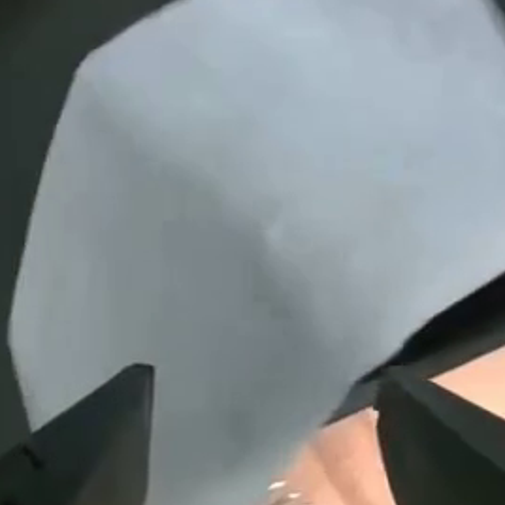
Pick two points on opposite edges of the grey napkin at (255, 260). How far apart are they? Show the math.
True size ≈ 13.5 cm
Endpoints: (79, 71), (361, 374)
Apparent size = sqrt((361 - 79)^2 + (374 - 71)^2) = 414 px
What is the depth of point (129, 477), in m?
0.09
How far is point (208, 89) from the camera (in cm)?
18.6
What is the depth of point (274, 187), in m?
0.18
